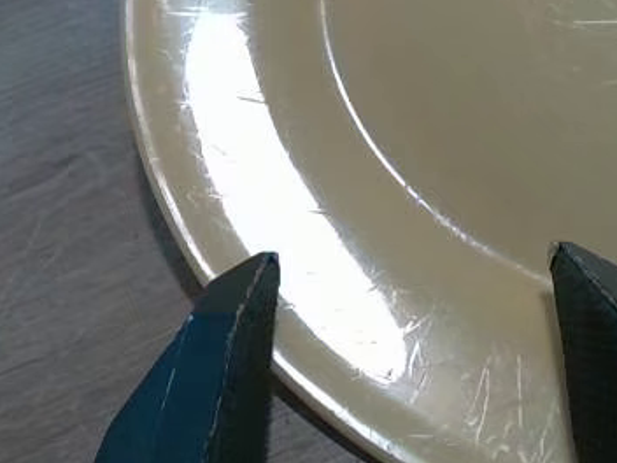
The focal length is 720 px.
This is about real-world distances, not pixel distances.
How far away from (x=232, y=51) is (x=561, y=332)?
71 mm

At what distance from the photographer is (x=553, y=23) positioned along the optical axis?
12.0 centimetres

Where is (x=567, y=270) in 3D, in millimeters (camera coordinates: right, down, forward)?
(37, 6, 99)

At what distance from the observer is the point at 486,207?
116 millimetres

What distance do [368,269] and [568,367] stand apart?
0.032m

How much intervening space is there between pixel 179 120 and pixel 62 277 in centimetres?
3.3

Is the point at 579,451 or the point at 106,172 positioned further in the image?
the point at 106,172

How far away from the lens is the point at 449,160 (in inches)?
4.68

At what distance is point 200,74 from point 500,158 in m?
0.053

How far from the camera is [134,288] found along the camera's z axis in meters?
0.123

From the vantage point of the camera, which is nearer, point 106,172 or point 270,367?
point 270,367

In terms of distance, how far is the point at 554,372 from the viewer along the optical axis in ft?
0.335

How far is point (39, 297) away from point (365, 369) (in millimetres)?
58

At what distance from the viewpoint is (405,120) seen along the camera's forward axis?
0.122m

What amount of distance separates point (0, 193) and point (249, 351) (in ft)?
0.223

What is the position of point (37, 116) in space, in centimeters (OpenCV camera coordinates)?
(-5.2, -2.2, 14.0)

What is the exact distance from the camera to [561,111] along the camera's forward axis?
0.383 ft

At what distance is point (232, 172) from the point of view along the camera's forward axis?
4.60 inches

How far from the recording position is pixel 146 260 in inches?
4.90

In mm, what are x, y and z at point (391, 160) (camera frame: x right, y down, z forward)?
(14, -12, 121)
